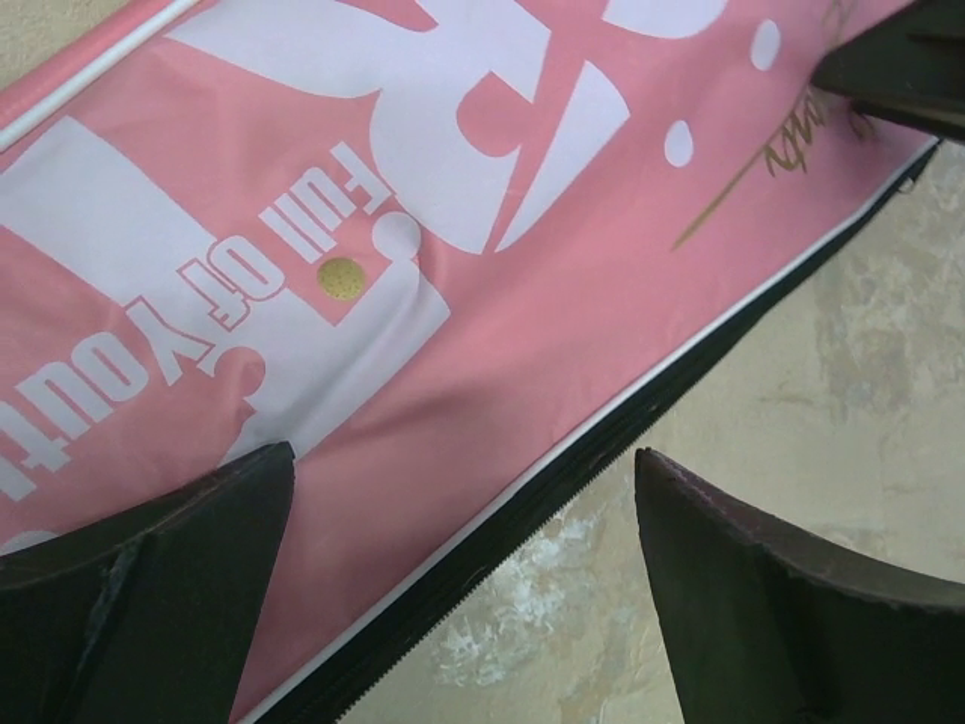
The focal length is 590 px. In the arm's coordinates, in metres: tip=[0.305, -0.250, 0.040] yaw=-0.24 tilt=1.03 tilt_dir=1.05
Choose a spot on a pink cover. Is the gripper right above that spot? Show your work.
Pink cover: pixel (558, 184)
Going straight down, the gripper lands at: (421, 460)
Offset right in the picture ≈ 0.042 m
Offset up in the picture ≈ 0.090 m
Picture right, in the arm's axes = (cos(yaw), sin(yaw)) = (cos(-0.24), sin(-0.24)) = (0.971, -0.238)
Picture up, in the arm's axes = (-sin(yaw), cos(yaw)) = (0.238, 0.971)
Move = offset right × picture right + offset up × picture up = 0.042 × (0.971, -0.238) + 0.090 × (0.238, 0.971) = (0.062, 0.077) m
Goal = tip + move = (0.305, -0.250) + (0.062, 0.077) = (0.367, -0.173) m
Distance to move = √(0.062² + 0.077²) = 0.099 m
Lined up (within 0.02 m)? 0.099 ≥ 0.02, so no
